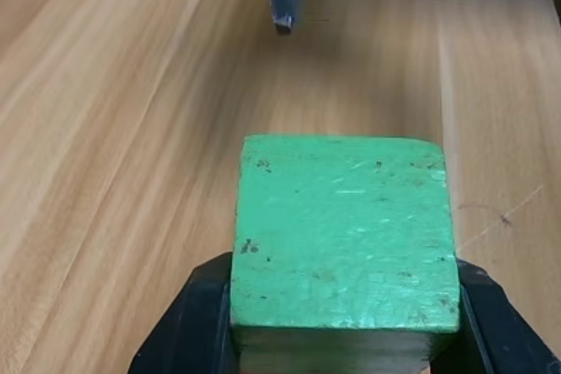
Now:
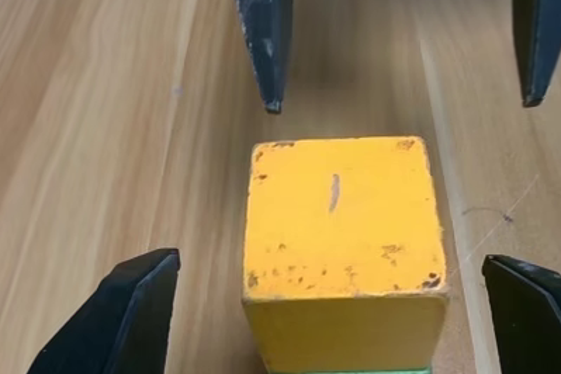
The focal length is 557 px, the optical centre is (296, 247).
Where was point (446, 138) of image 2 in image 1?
[452, 133]
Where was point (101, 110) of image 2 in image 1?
[95, 38]
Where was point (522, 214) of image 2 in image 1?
[521, 219]
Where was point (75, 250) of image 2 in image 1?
[31, 165]
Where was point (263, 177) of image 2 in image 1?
moved
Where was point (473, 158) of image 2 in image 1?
[477, 156]
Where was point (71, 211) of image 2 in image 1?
[37, 126]
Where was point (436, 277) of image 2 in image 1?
moved
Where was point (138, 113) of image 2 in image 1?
[134, 48]
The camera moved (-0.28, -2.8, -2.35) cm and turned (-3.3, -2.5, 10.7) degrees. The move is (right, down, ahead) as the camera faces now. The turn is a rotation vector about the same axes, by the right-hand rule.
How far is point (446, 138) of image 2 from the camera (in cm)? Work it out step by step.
Same point in image 1: (452, 133)
Lens distortion: small
Corrected for the turn = (452, 133) rotated by (3.3, 2.5, -10.7) degrees = (453, 67)
Parallax in y = 67 - 138 = -71 px
Pixels from centre = 67 - 247 = -180 px
Depth = (focal length * move down - pixels from centre * move ahead) / parallax = (557 * (-2.8) - (-180) * (-2.35)) / (-71) = (-1559.6 - 423) / (-71) = -1982.6 / (-71) = 27.9 cm
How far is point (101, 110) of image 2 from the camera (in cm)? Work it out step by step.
Same point in image 1: (95, 38)
Lens distortion: small
Corrected for the turn = (95, 38) rotated by (3.3, 2.5, -10.7) degrees = (80, 44)
Parallax in y = 44 - 110 = -66 px
Pixels from centre = 44 - 247 = -203 px
Depth = (focal length * move down - pixels from centre * move ahead) / parallax = (557 * (-2.8) - (-203) * (-2.35)) / (-66) = (-1559.6 - 477.05) / (-66) = -2036.65 / (-66) = 30.9 cm
